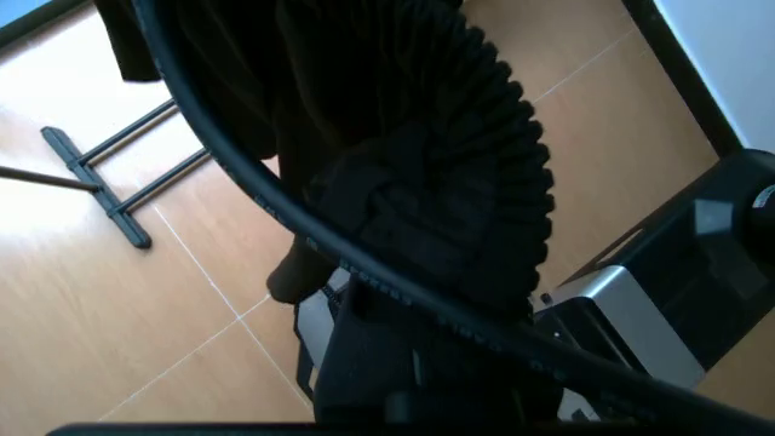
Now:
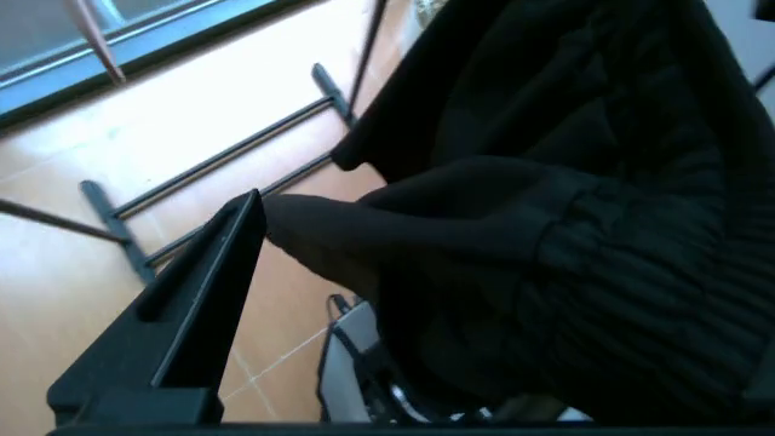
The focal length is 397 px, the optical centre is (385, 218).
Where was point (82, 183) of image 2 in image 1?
[43, 130]
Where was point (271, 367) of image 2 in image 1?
[257, 305]
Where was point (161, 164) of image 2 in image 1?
[123, 104]
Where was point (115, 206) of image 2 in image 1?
[81, 153]
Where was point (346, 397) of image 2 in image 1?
[323, 333]
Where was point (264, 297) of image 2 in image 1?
[244, 238]
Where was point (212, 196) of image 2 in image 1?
[180, 137]
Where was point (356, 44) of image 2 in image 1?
out of view
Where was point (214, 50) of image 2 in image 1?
out of view
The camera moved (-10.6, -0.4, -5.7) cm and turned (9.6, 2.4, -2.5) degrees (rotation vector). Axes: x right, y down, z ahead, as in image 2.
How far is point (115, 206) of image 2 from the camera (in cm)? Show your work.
Same point in image 1: (81, 153)
Lens distortion: small
Corrected for the turn = (81, 153) rotated by (-9.6, -2.4, 2.5) degrees = (61, 205)
Disparity in x = 61 − 115 = -54 px
Pixels from centre = 61 − 385 = -324 px
Depth = (focal length × move right − pixels from centre × move ahead) ÷ disparity = (397 × (-10.6) − (-324) × (-5.7)) ÷ (-54) = (-4208.2 − 1846.8) ÷ (-54) = -6055 ÷ (-54) = 112.1 cm
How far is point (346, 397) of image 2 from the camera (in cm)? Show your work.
Same point in image 1: (323, 333)
Lens distortion: small
Corrected for the turn = (323, 333) rotated by (-9.6, -2.4, 2.5) degrees = (294, 407)
Disparity in x = 294 − 346 = -52 px
Pixels from centre = 294 − 385 = -91 px
Depth = (focal length × move right − pixels from centre × move ahead) ÷ disparity = (397 × (-10.6) − (-91) × (-5.7)) ÷ (-52) = (-4208.2 − 518.7) ÷ (-52) = -4726.9 ÷ (-52) = 90.9 cm
